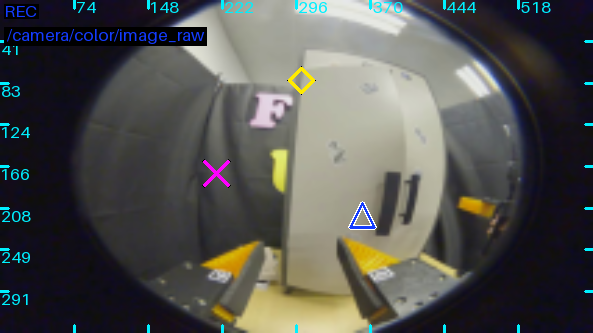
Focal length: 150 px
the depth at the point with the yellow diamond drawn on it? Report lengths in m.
0.362
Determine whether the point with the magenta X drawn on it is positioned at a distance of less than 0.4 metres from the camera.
no
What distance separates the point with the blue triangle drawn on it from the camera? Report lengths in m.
0.320
